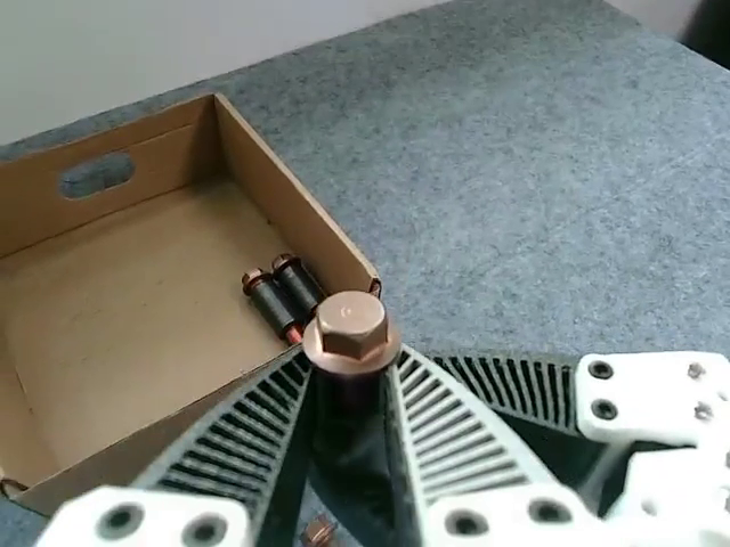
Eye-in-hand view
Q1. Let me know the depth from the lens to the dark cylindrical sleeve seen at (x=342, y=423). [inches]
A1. 4.7 in

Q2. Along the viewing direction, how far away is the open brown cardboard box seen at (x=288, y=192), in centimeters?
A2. 31.0 cm

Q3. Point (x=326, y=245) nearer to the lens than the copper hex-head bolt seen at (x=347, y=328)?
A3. no

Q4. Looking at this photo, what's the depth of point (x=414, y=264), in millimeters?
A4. 354 mm

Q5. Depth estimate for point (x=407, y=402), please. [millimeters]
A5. 102 mm

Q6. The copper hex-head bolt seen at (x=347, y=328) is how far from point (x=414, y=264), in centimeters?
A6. 24.7 cm

